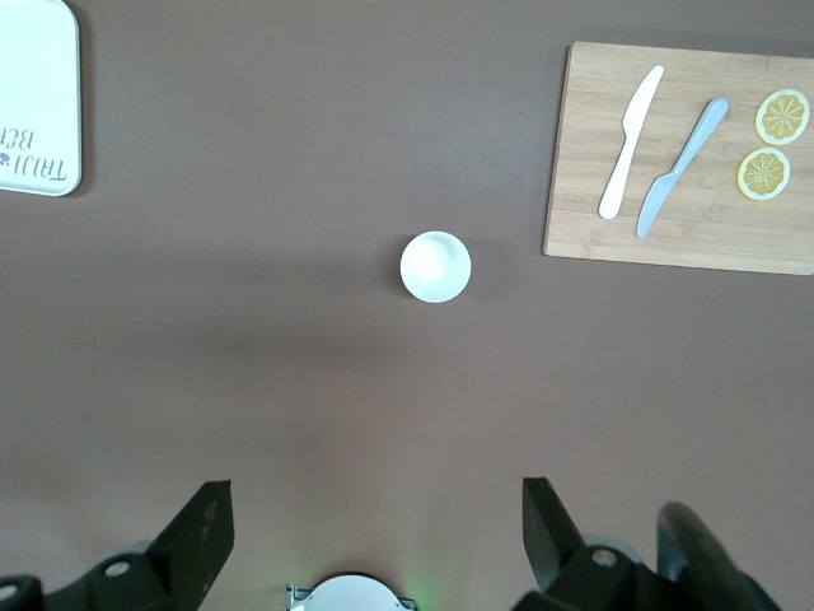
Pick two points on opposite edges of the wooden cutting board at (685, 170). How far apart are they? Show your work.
Real span ≈ 24.1 cm
Edges: (678, 265), (694, 51)
Span in pixels = √((694 − 678)² + (265 − 51)²) = 215 px
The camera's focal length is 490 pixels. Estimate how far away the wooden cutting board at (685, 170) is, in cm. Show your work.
Distance from the camera = focal length × real span ÷ span in pixels = 490 × 24.1 ÷ 215 = 54.9 cm
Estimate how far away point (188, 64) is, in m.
0.564
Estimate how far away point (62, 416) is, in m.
0.657
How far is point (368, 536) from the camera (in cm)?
68.9
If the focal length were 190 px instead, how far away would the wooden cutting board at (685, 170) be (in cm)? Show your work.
Distance from the camera = focal length × real span ÷ span in pixels = 190 × 24.1 ÷ 215 = 21.3 cm
